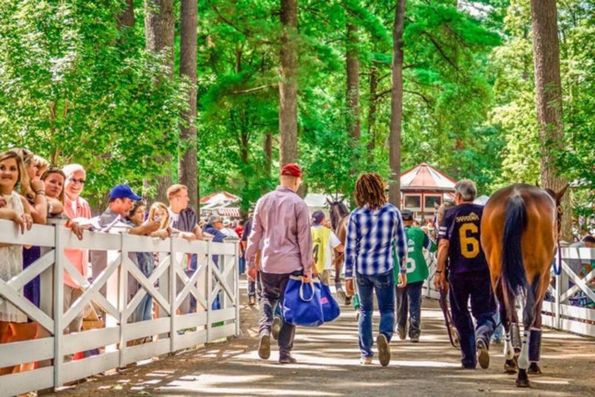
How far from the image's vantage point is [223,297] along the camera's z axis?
1514 cm

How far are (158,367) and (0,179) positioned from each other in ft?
11.9

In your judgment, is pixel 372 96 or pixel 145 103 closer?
pixel 145 103

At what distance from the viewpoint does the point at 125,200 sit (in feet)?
38.2

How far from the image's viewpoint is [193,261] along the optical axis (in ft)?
45.9

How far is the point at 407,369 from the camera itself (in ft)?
36.4

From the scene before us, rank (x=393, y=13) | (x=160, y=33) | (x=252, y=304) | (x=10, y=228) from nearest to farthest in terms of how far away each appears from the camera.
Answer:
1. (x=10, y=228)
2. (x=160, y=33)
3. (x=252, y=304)
4. (x=393, y=13)

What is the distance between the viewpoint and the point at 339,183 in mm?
36594

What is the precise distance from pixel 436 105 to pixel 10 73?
27.2m

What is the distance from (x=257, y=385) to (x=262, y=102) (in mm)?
20354

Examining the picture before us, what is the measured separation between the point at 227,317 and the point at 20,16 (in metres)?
4.76

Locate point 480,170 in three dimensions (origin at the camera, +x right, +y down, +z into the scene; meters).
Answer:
(11.28, -1.72, 68.94)

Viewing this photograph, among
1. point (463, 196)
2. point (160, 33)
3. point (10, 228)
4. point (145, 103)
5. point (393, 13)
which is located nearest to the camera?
point (10, 228)

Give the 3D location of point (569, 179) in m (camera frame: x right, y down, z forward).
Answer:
(4.65, -0.33, 19.14)

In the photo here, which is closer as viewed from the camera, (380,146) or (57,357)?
(57,357)

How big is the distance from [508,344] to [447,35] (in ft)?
86.0

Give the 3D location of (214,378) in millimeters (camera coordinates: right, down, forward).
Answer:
(-756, 1645, 10234)

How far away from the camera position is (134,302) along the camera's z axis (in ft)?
35.9

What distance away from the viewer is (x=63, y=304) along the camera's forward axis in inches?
360

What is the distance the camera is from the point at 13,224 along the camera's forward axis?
316 inches

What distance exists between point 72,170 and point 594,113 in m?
9.26

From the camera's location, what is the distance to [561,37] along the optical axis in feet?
127

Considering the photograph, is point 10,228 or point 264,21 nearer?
point 10,228
